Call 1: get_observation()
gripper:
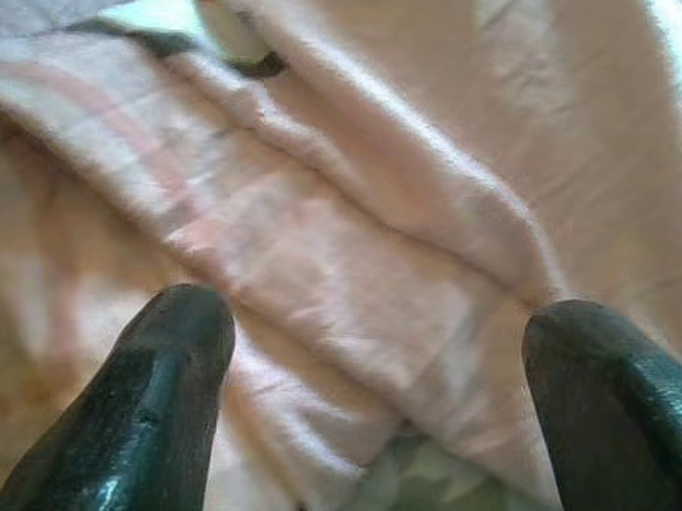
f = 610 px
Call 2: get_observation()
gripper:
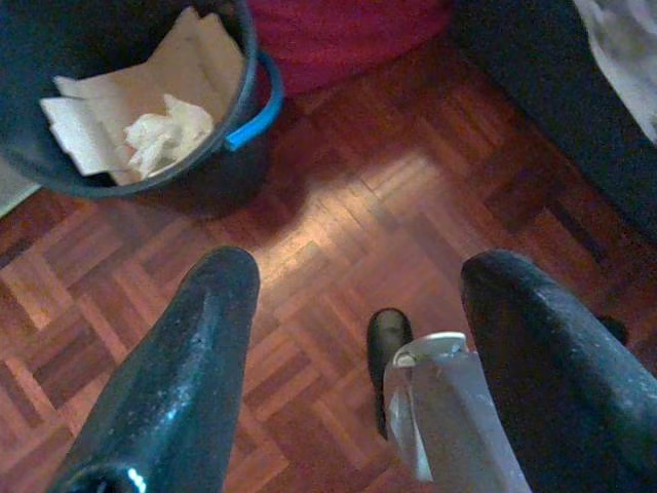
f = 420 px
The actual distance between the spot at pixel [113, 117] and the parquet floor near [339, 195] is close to 34.2 cm.
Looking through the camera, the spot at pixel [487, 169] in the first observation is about 21.1 cm away.
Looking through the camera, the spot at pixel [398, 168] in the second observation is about 67.3 cm away.
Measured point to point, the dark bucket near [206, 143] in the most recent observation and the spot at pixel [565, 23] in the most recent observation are 43.0 cm apart.
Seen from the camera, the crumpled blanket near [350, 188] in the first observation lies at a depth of 21.0 cm.
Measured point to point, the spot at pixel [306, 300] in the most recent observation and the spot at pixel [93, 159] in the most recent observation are 35.2 cm apart.
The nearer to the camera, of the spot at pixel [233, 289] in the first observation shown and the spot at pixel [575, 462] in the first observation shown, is the spot at pixel [575, 462] in the first observation shown.
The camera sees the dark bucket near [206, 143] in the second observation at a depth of 41.9 cm.
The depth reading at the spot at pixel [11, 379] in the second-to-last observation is 19.2 cm.
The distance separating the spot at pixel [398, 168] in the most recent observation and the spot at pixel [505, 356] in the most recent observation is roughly 61.6 cm.
